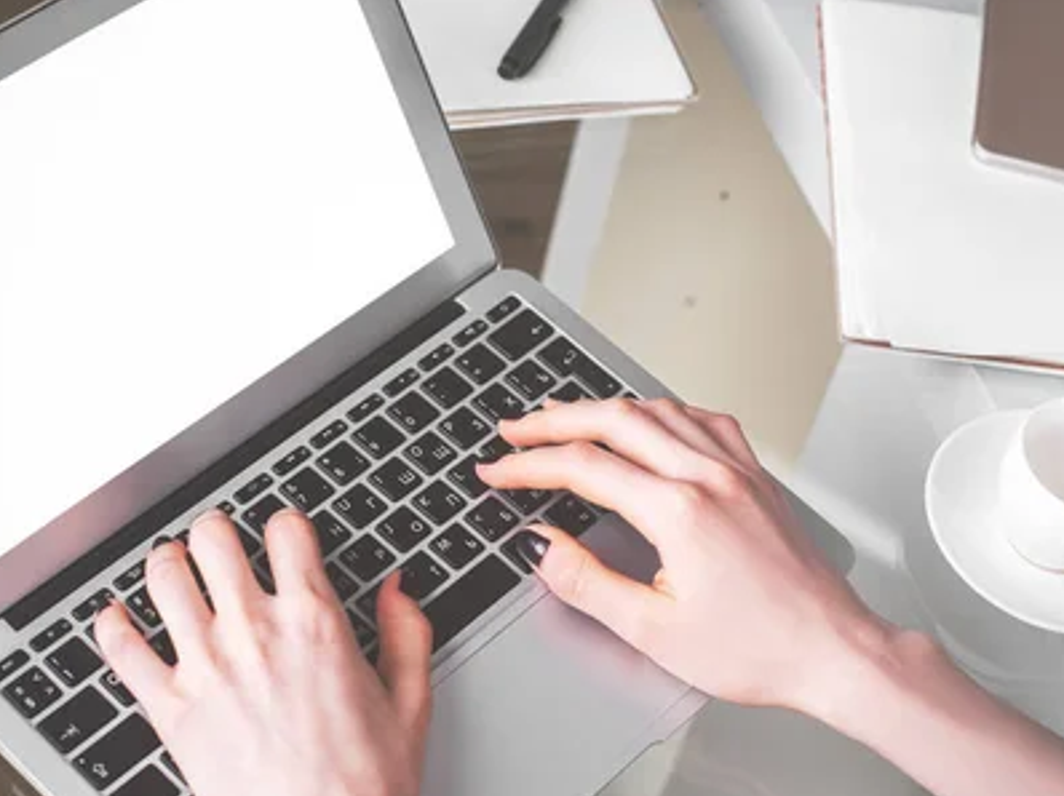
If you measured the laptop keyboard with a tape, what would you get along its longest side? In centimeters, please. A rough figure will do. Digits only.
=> 28
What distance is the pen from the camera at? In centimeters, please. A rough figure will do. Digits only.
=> 117
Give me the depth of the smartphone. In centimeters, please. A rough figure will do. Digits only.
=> 113
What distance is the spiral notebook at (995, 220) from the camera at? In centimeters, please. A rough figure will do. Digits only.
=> 110
